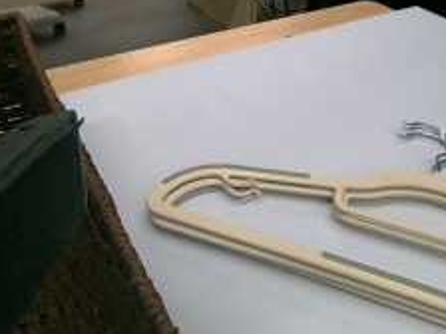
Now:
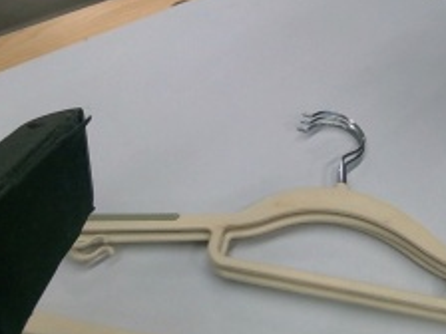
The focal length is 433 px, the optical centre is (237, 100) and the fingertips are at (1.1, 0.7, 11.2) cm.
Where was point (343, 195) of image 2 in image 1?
[439, 180]
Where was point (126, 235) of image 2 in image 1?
[270, 184]
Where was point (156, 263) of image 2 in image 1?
[292, 206]
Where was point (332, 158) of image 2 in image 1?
[427, 158]
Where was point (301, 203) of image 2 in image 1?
[405, 181]
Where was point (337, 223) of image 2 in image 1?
[433, 201]
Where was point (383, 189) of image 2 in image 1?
out of view
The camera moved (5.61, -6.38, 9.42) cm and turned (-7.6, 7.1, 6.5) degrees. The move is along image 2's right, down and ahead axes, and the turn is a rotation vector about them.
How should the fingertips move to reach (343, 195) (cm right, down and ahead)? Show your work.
In image 1: (439, 180)
Lens distortion: small
Without the rotation = (439, 180) rotated by (7.6, -7.1, -6.5) degrees = (379, 100)
Shift in y = 100 − 195 = -95 px
Pixels from centre = 100 − 100 = 0 px
Depth = (focal length × move down − pixels from centre × move ahead) ÷ shift = (433 × (-6.38) − 0 × 9.42) ÷ (-95) = (-2762.54 − 0) ÷ (-95) = -2762.54 ÷ (-95) = 29.1 cm
Right of the camera = (x − centre x) × depth ÷ focal length = (343 − 237) × 29.1 ÷ 433 = 7.1 cm
Down from the camera = (y − centre y) × depth ÷ focal length = (195 − 100) × 29.1 ÷ 433 = 6.4 cm
From the fingertips = (right, down, depth) − fingertips = (7.1, 6.4, 29.1) − (1.1, 0.7, 11.2) = (6.0, 5.7, 17.9) cm
Between the fingers? no
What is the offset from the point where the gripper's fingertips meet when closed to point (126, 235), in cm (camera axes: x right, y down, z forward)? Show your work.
In image 1: (270, 184)
Lens distortion: small
Without the rotation = (270, 184) rotated by (7.6, -7.1, -6.5) degrees = (222, 124)
Shift in y = 124 − 235 = -111 px
Pixels from centre = 124 − 100 = 24 px
Depth = (focal length × move down − pixels from centre × move ahead) ÷ shift = (433 × (-6.38) − 24 × 9.42) ÷ (-111) = (-2762.54 − 226.08) ÷ (-111) = -2988.62 ÷ (-111) = 26.9 cm
Right of the camera = (x − centre x) × depth ÷ focal length = (126 − 237) × 26.9 ÷ 433 = -6.9 cm
Down from the camera = (y − centre y) × depth ÷ focal length = (235 − 100) × 26.9 ÷ 433 = 8.4 cm
From the fingertips = (right, down, depth) − fingertips = (-6.9, 8.4, 26.9) − (1.1, 0.7, 11.2) = (-8.0, 7.7, 15.7) cm
Between the fingers? no
